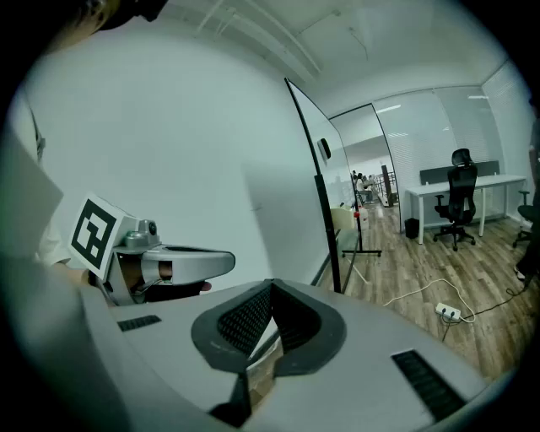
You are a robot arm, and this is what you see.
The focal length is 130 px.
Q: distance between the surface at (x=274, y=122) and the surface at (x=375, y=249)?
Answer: 2.239 m.
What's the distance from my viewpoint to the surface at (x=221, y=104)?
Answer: 0.702 m.
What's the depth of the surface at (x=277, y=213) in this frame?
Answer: 1.024 m.
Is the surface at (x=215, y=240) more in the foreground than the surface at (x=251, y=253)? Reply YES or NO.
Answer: YES.
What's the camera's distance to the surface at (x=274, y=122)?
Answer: 1.145 m.
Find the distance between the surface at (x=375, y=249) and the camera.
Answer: 1.644 m.
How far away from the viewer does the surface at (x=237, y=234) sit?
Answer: 0.743 m.
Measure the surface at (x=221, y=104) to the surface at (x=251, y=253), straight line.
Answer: 1.068 m.
